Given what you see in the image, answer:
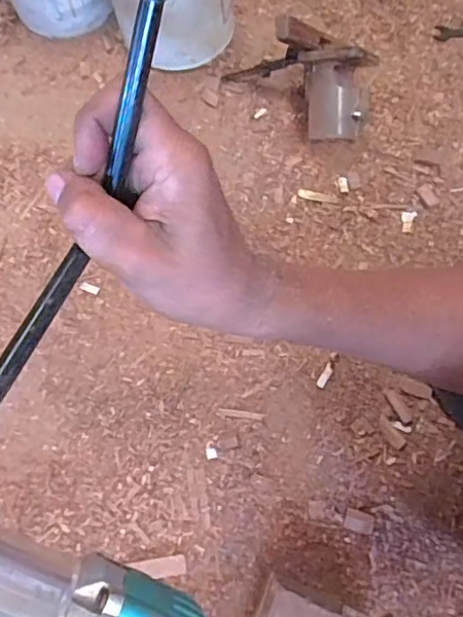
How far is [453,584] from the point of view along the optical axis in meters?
0.631

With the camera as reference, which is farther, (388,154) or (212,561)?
(388,154)

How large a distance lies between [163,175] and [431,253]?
23.77 inches

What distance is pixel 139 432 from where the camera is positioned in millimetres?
705

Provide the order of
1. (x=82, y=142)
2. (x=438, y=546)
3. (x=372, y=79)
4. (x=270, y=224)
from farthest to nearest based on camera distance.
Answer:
1. (x=372, y=79)
2. (x=270, y=224)
3. (x=438, y=546)
4. (x=82, y=142)

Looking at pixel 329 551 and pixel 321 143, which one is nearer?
pixel 329 551

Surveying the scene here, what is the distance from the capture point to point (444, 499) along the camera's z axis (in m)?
0.663

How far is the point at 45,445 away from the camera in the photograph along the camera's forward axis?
71.1cm

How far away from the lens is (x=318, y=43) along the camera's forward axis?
813mm

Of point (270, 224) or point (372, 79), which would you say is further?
point (372, 79)

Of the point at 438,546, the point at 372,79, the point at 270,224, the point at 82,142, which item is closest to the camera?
the point at 82,142

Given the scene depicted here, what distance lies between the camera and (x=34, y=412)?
727mm

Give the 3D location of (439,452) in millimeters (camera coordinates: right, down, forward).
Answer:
(234, 161, 679)

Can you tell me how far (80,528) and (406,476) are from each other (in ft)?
1.191

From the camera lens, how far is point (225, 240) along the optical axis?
10.44 inches

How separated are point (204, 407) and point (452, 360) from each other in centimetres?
40.1

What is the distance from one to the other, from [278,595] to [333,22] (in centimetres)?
84.7

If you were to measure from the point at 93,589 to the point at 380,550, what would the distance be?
486mm

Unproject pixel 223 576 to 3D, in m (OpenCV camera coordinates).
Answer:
(-0.008, 0.279, 0.647)

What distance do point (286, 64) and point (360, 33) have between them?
191 mm

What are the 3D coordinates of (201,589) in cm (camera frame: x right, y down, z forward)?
(-3.1, 29.1, 64.4)

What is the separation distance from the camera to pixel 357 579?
63.6 centimetres

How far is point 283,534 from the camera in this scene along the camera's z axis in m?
0.656
